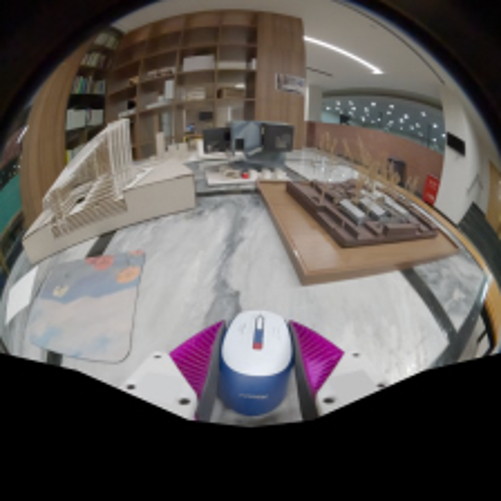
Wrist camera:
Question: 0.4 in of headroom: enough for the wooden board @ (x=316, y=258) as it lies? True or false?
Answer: False

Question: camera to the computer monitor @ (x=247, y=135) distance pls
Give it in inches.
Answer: 22.5

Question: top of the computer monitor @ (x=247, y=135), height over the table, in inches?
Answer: 7.8

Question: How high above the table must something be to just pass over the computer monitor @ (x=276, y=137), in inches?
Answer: 7.7

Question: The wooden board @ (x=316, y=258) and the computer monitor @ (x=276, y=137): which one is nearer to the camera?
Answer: wooden board

